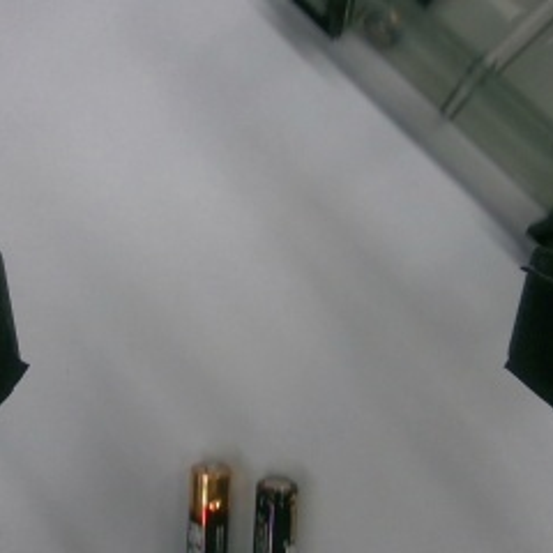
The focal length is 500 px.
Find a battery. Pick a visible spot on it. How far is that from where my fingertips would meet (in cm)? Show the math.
Where the fingertips would meet: at (264, 305), depth ≈ 11.2 cm
Battery: at (210, 473), depth ≈ 16.6 cm
Ahead = object depth - fingertip depth = 16.6 - 11.2 = 5.4 cm
Right of the fingertips ≈ -1.4 cm
Down from the fingertips ≈ 5.9 cm
Straight-line distance = √(ahead² + right² + down²) = √(5.4² + (-1.4)² + 5.9²) = 8.1 cm
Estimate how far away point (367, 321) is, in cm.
17.2
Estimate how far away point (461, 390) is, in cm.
16.6
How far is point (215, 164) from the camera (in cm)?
18.2
